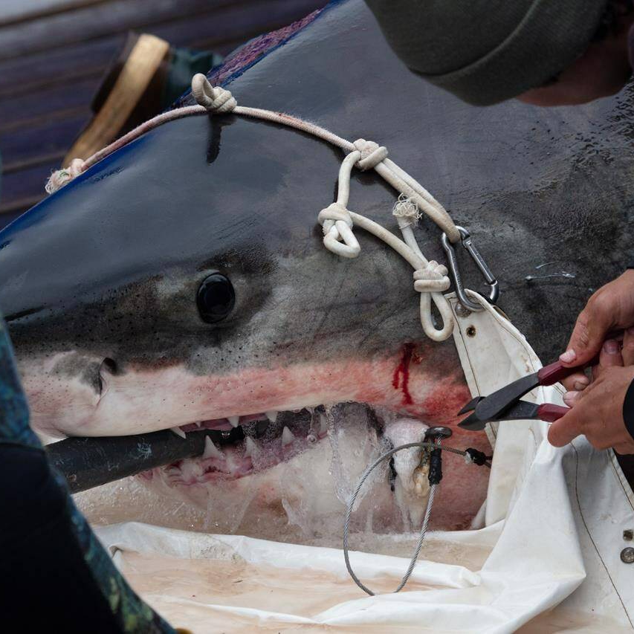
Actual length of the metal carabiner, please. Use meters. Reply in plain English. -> Lengthwise, the metal carabiner comes in at around 0.09 metres.
